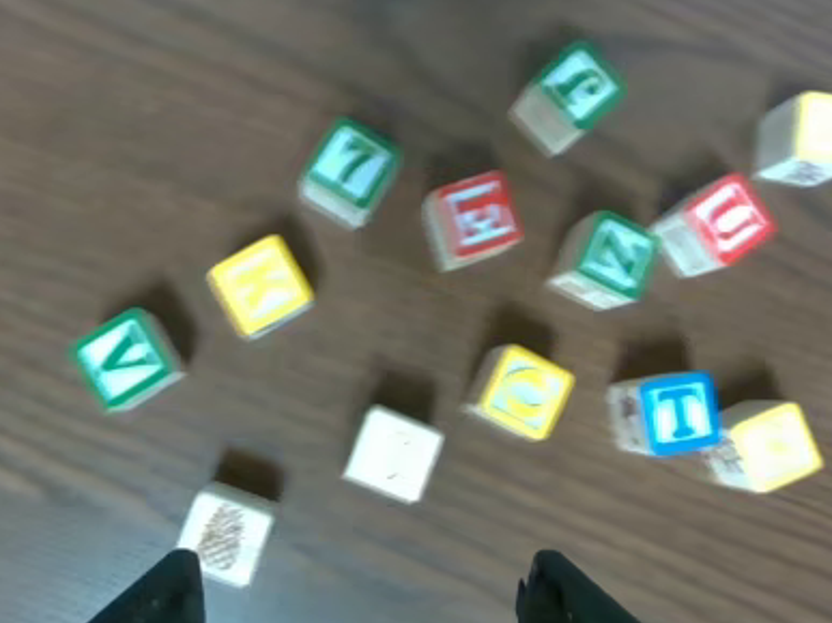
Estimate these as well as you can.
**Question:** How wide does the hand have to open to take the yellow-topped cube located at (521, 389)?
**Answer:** 3.5 centimeters.

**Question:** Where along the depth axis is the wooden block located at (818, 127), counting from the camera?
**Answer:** 29.7 centimeters.

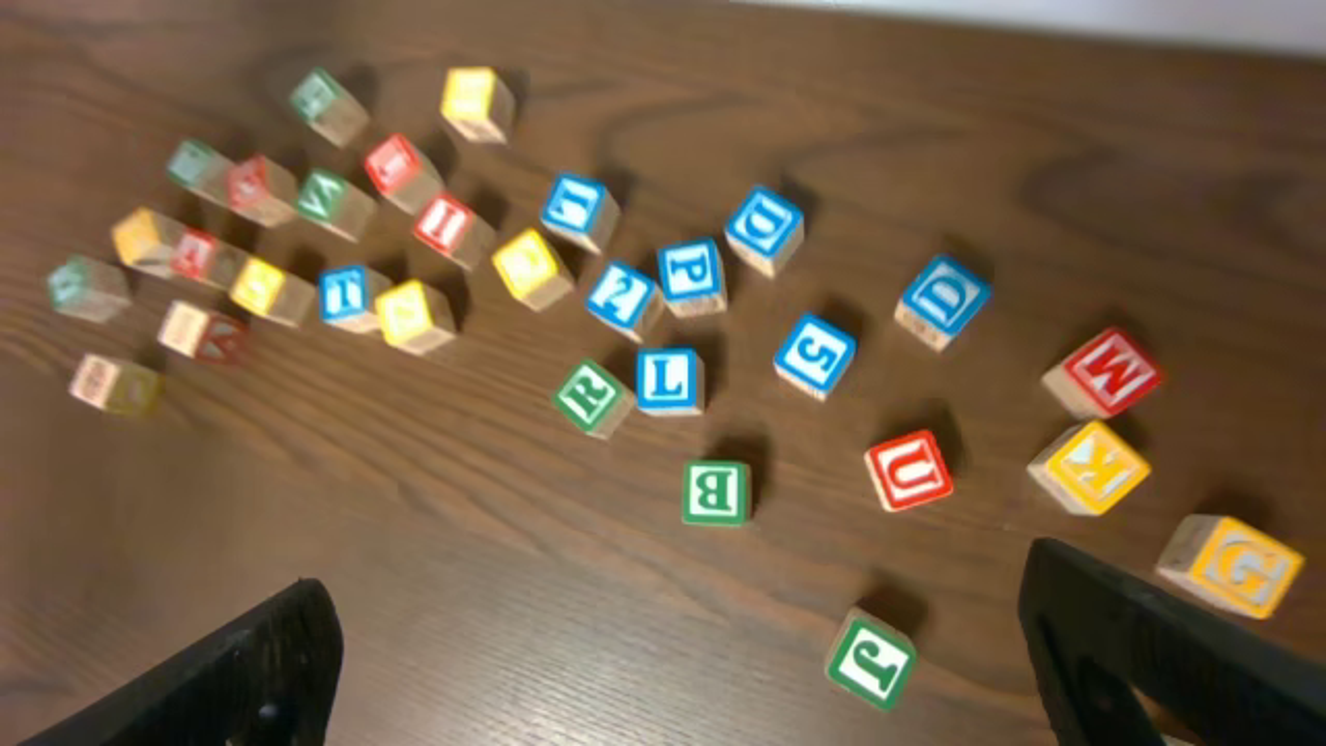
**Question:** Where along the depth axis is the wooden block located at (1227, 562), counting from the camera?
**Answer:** 27.2 centimeters.

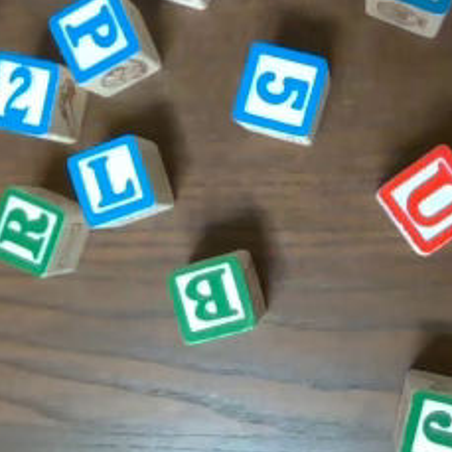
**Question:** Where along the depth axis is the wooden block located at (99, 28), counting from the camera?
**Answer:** 24.8 centimeters.

